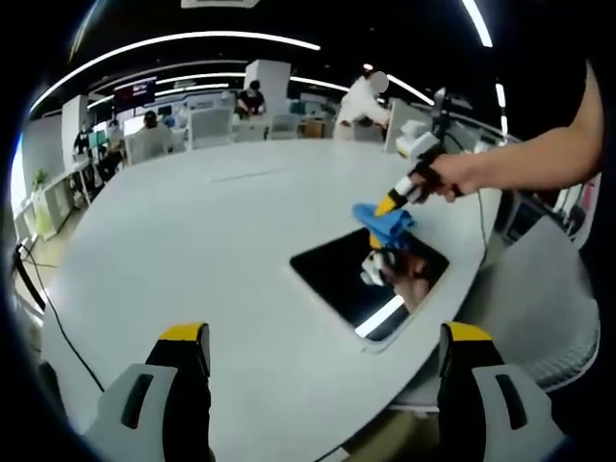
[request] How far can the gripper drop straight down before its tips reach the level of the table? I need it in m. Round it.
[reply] The drop is 0.08 m.
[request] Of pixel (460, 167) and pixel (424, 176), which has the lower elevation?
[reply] It's pixel (424, 176).
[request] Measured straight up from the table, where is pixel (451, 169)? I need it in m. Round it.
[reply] Its height is 0.15 m.
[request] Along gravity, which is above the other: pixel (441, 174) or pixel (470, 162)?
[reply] Pixel (470, 162) is higher.
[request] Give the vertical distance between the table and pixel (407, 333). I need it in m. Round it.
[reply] Its height is 0.00 m.
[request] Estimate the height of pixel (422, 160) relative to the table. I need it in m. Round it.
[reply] Its height is 0.15 m.
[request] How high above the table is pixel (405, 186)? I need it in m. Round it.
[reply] It's 0.10 m up.
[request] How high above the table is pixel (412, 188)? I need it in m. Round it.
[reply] It's 0.09 m up.
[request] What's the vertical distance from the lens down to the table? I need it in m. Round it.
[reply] The camera is at 0.19 m.
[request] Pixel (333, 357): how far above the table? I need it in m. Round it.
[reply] Its height is 0.00 m.
